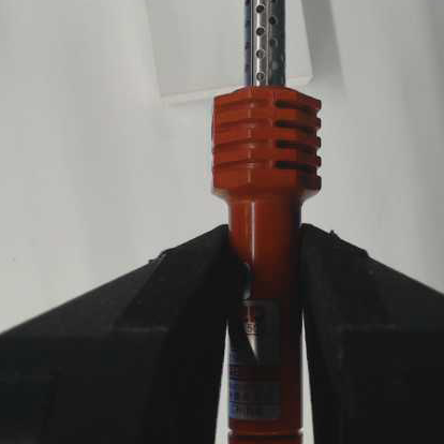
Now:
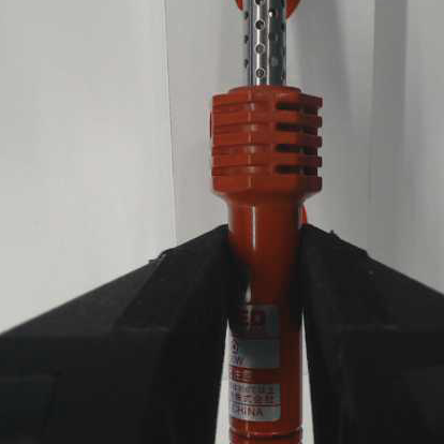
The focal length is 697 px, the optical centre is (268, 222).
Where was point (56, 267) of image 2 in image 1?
[44, 39]
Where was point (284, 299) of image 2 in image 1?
moved
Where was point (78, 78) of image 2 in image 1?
out of view
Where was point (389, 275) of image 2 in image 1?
on the gripper
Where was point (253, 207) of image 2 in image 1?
moved
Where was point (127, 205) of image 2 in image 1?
out of view
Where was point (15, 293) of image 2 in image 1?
[13, 64]
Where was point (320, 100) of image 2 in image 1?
moved
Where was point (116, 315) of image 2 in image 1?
on the gripper
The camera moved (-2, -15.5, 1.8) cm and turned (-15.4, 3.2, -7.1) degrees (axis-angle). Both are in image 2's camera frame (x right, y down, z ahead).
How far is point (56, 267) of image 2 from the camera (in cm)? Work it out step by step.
Same point in image 1: (44, 39)
Lens distortion: small
Without the rotation = (44, 39) rotated by (15.4, -3.2, 7.1) degrees = (10, -223)
Parallax in y = -223 - 267 = -490 px
Pixels from centre = -223 - 222 = -445 px
Depth = (focal length · move down - pixels from centre · move ahead) / parallax = (697 · (-15.5) - (-445) · 1.8) / (-490) = (-10803.5 - (-801)) / (-490) = -10002.5 / (-490) = 20.4 cm
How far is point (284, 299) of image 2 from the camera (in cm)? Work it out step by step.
Same point in image 1: it moved, so can't triangulate
Depth by eye ≈ 14.9 cm
